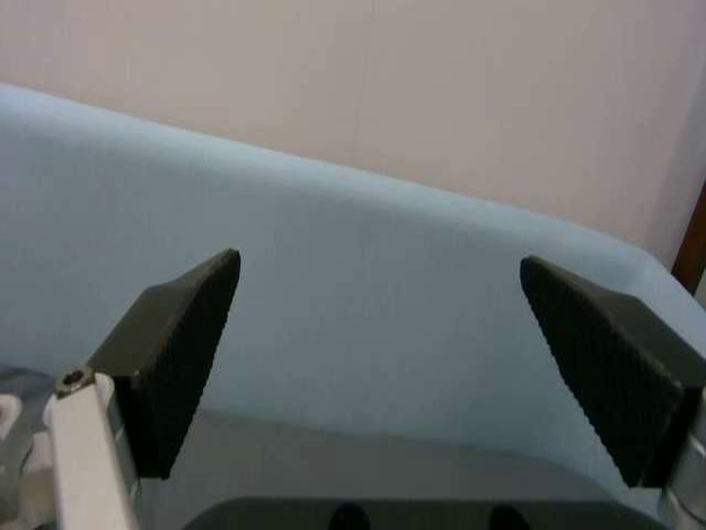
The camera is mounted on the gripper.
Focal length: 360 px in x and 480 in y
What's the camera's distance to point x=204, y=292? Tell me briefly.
I'd estimate 95 millimeters.
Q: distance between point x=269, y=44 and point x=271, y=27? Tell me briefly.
My estimate is 15 millimeters.
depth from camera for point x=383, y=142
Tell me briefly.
Maybe 444 millimeters.
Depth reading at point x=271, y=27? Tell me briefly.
That's 412 millimeters.
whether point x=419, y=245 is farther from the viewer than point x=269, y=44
No.
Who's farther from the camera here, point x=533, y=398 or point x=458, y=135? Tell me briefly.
Point x=458, y=135 is further away.
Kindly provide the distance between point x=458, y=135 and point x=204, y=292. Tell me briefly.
It's about 414 millimeters.
